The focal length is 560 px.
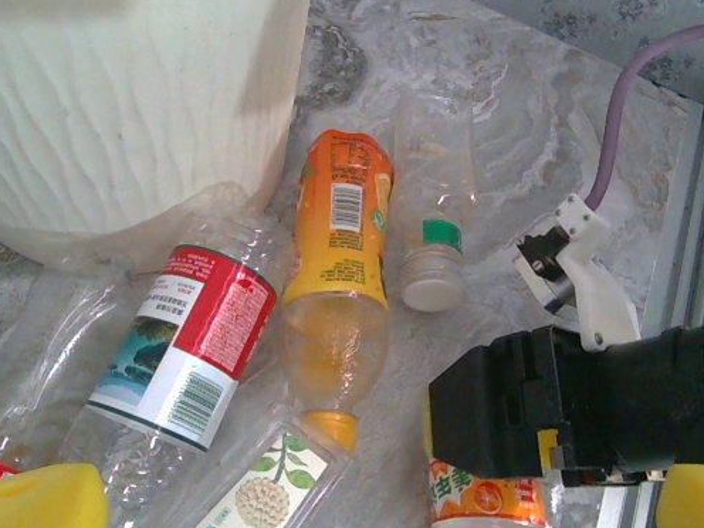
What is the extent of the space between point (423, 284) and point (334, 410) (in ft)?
0.325

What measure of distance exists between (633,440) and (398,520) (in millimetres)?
141

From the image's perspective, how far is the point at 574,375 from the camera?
0.231 meters

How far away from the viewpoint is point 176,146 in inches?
10.85

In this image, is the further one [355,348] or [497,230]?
[497,230]

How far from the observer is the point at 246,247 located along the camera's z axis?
0.976ft

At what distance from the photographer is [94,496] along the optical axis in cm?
9.2

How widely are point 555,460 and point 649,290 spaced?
0.253 metres

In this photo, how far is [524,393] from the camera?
9.15 inches

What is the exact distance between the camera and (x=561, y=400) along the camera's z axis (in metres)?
0.218

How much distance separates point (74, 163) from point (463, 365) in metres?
0.203

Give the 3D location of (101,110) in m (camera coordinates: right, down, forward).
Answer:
(-0.104, -0.064, 0.238)

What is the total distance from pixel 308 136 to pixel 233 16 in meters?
0.214

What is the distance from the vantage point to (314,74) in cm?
49.1

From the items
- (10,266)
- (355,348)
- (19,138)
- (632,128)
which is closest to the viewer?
(19,138)

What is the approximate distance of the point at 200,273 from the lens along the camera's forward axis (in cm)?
28.3

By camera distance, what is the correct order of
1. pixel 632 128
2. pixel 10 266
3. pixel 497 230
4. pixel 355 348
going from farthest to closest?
pixel 632 128, pixel 497 230, pixel 10 266, pixel 355 348

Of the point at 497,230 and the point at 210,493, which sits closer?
the point at 210,493

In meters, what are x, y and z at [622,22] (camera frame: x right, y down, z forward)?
(0.296, -0.265, 0.606)

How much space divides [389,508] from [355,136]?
229 millimetres

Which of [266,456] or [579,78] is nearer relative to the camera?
[266,456]

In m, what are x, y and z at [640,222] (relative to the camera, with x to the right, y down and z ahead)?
(0.240, -0.035, 0.453)

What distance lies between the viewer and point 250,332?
0.958ft
